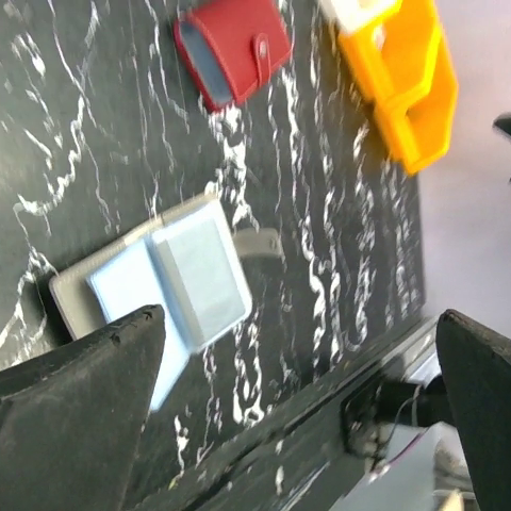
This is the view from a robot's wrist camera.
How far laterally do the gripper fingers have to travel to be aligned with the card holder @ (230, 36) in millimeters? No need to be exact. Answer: Something like 55 millimeters left.
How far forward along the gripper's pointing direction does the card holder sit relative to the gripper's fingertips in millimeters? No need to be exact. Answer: 273 millimeters in the pointing direction.
